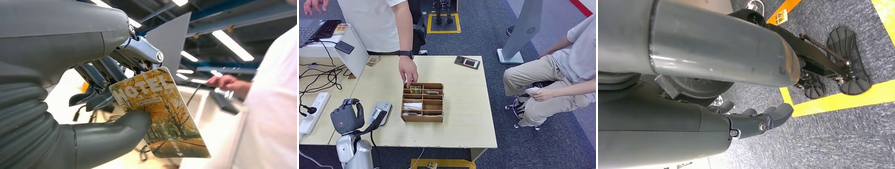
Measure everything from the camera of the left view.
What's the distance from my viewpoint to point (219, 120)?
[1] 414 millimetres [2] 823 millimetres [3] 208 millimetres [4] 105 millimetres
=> 1
